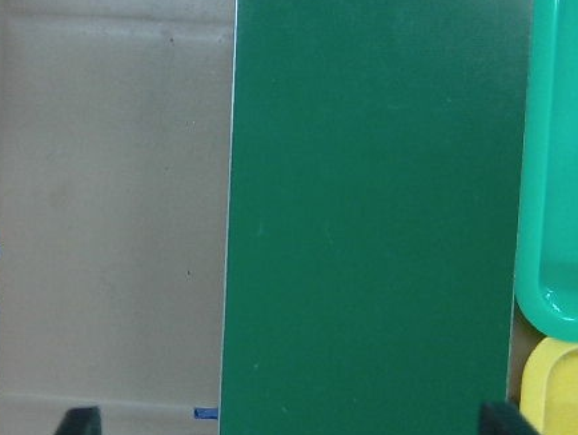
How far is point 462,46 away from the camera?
31.0cm

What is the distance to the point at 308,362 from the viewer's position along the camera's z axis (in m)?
0.33

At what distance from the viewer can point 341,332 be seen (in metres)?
0.32

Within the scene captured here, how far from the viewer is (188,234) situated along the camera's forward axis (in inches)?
15.25

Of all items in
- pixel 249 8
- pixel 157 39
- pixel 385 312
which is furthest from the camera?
pixel 157 39

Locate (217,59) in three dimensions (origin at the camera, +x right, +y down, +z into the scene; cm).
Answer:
(-4.4, -9.8, 37.6)

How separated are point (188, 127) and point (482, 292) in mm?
195

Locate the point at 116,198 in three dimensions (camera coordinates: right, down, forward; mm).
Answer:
(-110, -12, 384)

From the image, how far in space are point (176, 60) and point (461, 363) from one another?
9.42 inches

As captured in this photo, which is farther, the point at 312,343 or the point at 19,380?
the point at 19,380

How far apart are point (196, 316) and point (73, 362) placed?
0.09m

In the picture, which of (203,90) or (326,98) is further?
(203,90)

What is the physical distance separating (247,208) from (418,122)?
3.82 inches

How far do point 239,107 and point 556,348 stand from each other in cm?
23.2

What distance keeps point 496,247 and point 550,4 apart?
145 millimetres

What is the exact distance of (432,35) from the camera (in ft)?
1.01

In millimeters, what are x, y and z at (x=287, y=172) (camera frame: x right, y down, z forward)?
(-1, -23, 313)

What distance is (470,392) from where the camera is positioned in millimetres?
329

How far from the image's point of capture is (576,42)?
37.9cm

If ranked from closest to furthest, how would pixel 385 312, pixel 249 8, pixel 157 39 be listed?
pixel 249 8 → pixel 385 312 → pixel 157 39

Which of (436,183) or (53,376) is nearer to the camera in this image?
(436,183)

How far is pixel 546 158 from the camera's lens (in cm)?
36.2

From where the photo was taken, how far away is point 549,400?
403 mm
